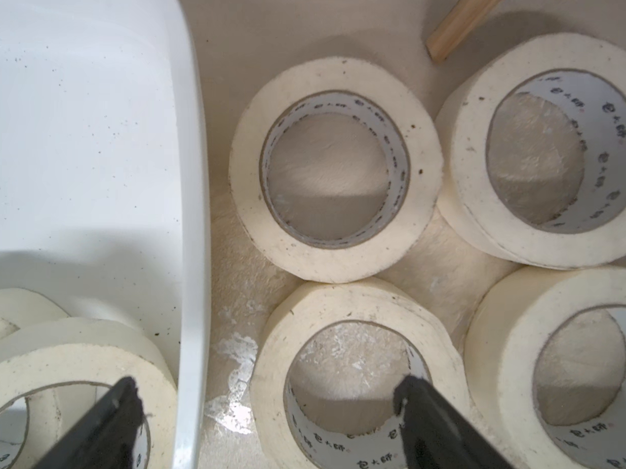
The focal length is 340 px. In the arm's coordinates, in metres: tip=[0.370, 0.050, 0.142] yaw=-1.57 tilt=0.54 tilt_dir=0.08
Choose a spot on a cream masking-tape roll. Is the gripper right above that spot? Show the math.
Cream masking-tape roll: pixel (623, 459)
Going straight down, the gripper lands at: (282, 321)
Error right in the picture ≈ 0.182 m
Error up in the picture ≈ -0.066 m
Picture right, in the arm's axes = (cos(yaw), sin(yaw)) = (cos(-1.57), sin(-1.57)) = (0.001, -1.000)
Picture up, in the arm's axes = (-sin(yaw), cos(yaw)) = (1.000, 0.001)
Move = error right × picture right + error up × picture up = 0.182 × (0.001, -1.000) + (-0.066) × (1.000, 0.001) = (-0.066, -0.182) m
Goal = tip + move = (0.370, 0.050) + (-0.066, -0.182) = (0.304, -0.132) m
Length of the move = √((-0.066)² + (-0.182)²) = 0.194 m
Lined up (within 0.02 m)? 0.194 ≥ 0.02, so no
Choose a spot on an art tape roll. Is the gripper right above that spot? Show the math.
Art tape roll: pixel (346, 86)
Going straight down, the gripper lands at: (282, 321)
Error right in the picture ≈ 0.034 m
Error up in the picture ≈ 0.119 m
Picture right, in the arm's axes = (cos(yaw), sin(yaw)) = (cos(-1.57), sin(-1.57)) = (0.001, -1.000)
Picture up, in the arm's axes = (-sin(yaw), cos(yaw)) = (1.000, 0.001)
Move = error right × picture right + error up × picture up = 0.034 × (0.001, -1.000) + 0.119 × (1.000, 0.001) = (0.119, -0.034) m
Goal = tip + move = (0.370, 0.050) + (0.119, -0.034) = (0.489, 0.016) m
Length of the move = √(0.119² + (-0.034)²) = 0.124 m
Lined up (within 0.02 m)? 0.124 ≥ 0.02, so no
